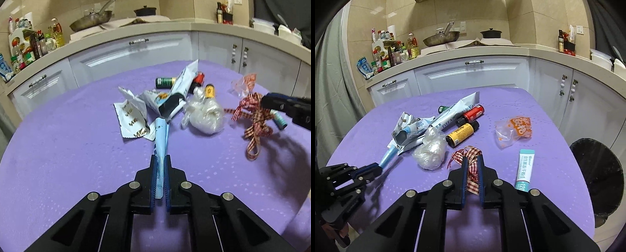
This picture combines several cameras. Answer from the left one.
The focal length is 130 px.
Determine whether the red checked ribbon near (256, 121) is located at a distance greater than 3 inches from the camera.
Yes
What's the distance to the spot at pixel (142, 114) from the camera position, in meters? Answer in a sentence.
Looking through the camera, the spot at pixel (142, 114) is about 0.190 meters away.
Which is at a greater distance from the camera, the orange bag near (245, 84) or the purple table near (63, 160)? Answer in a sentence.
As for the orange bag near (245, 84) and the purple table near (63, 160), the farther away is the orange bag.
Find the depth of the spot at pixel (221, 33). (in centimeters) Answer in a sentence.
The camera sees the spot at pixel (221, 33) at a depth of 57.5 centimeters.
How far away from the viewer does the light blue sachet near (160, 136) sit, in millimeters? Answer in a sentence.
The z-distance from the camera to the light blue sachet near (160, 136) is 140 millimeters.
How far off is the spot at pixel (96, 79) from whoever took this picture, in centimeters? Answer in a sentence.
The spot at pixel (96, 79) lies at roughly 66.0 centimeters from the camera.
